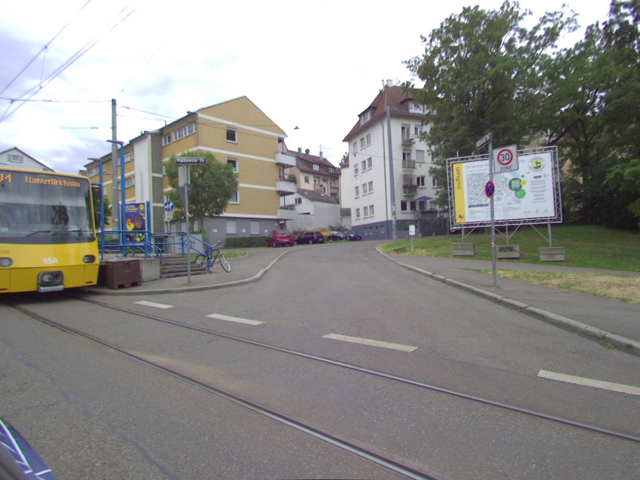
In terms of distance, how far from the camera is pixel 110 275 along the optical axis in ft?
38.1

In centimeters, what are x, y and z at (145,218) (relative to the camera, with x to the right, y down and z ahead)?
(-762, -92, 1761)

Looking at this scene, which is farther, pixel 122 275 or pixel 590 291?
pixel 122 275

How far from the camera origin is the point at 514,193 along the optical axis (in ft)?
63.9

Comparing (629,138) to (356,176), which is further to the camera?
(356,176)

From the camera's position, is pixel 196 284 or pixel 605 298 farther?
pixel 196 284

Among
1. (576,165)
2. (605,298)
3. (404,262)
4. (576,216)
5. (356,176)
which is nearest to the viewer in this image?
(605,298)

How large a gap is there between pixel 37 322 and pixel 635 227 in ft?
103

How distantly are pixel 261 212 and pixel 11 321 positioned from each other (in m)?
31.4

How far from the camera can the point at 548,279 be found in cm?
1123

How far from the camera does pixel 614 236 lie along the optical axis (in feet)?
81.7

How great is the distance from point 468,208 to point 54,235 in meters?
17.6

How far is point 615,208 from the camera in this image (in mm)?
25193

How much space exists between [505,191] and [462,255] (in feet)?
12.2

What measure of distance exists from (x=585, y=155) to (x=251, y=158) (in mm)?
30837

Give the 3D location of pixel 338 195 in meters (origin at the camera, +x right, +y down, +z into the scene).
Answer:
(3.05, -6.98, 63.80)

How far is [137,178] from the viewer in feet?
126

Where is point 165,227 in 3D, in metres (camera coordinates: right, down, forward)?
(-14.73, -1.23, 38.48)

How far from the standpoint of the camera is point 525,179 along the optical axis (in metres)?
19.3

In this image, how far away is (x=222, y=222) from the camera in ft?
118

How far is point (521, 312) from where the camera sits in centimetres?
745

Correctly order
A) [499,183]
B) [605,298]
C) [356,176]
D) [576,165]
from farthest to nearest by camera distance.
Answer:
1. [356,176]
2. [576,165]
3. [499,183]
4. [605,298]

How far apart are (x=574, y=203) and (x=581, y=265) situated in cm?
1394
